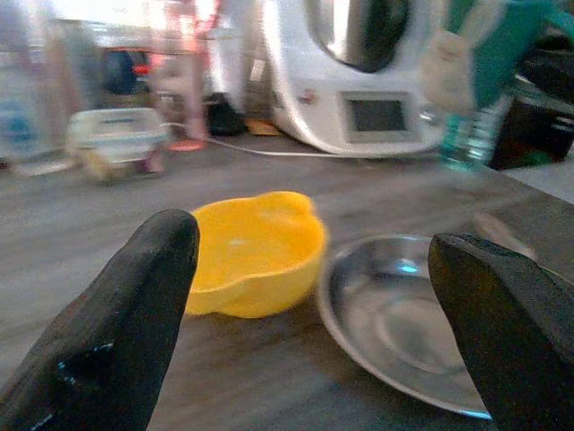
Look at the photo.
Estimate the distance that separates point x=444, y=256 and point x=169, y=244. Measure in cm. 6.8
Depth estimate for point x=385, y=207, please. Measure in cm. 42.1
point x=170, y=338 vs point x=334, y=333, which is further away point x=334, y=333
What distance is point x=169, y=244 from the camera at (cm)? 7.9
Which is closer: point x=294, y=57, point x=444, y=256? point x=444, y=256
Camera-to-point x=295, y=285 range (cm)? 22.6
how far away is point x=294, y=57 from point x=385, y=207
Measure in cm. 28.2
